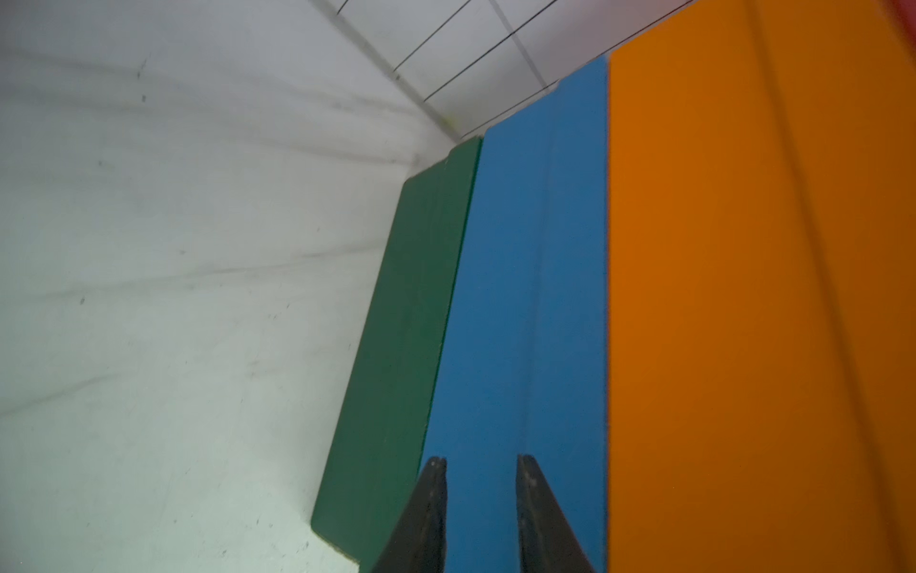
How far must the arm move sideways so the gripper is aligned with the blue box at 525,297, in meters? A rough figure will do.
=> About 0.04 m right.
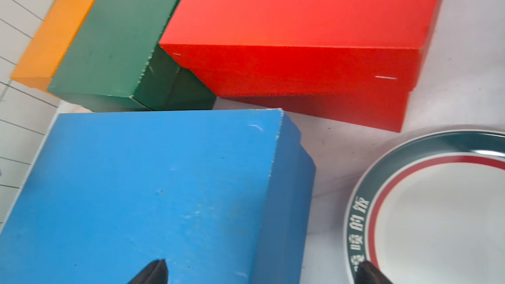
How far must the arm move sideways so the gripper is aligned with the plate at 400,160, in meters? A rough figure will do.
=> About 0.12 m right.
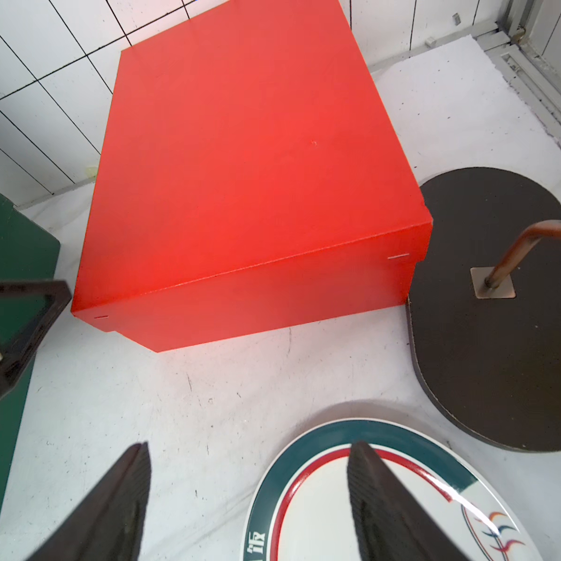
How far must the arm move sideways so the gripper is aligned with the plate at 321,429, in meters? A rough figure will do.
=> About 0.05 m right.
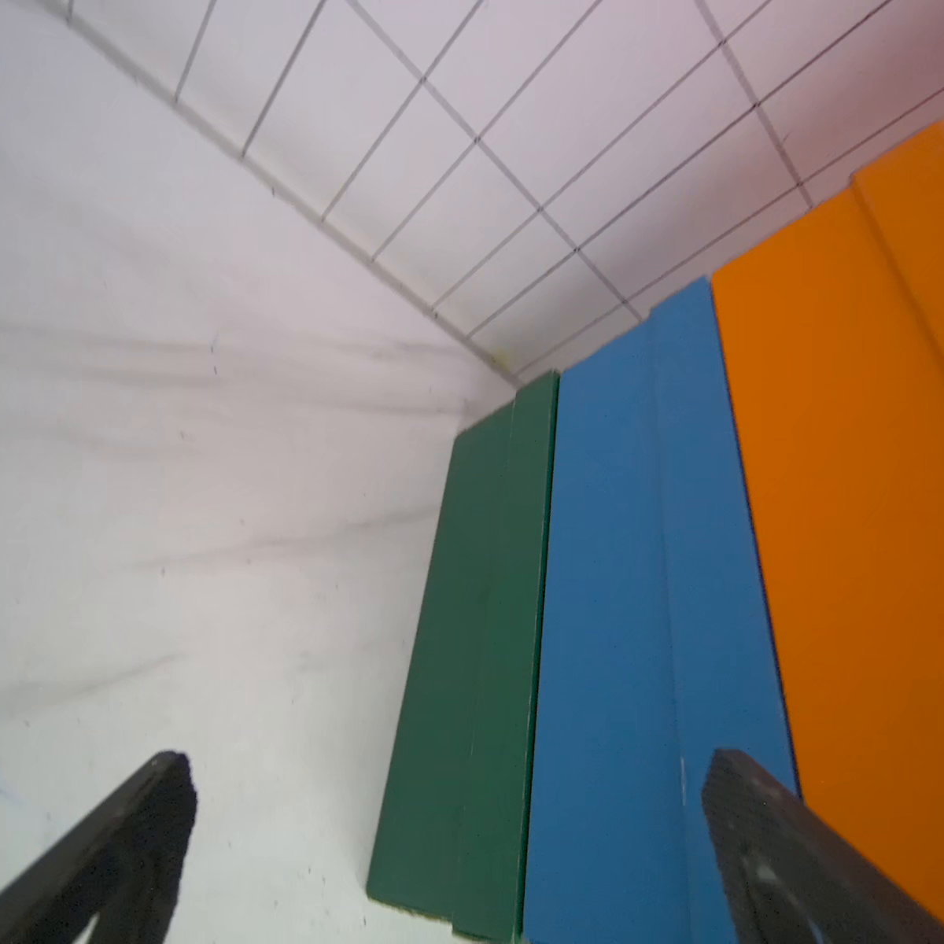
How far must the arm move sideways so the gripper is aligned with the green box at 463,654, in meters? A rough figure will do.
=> About 0.02 m right.
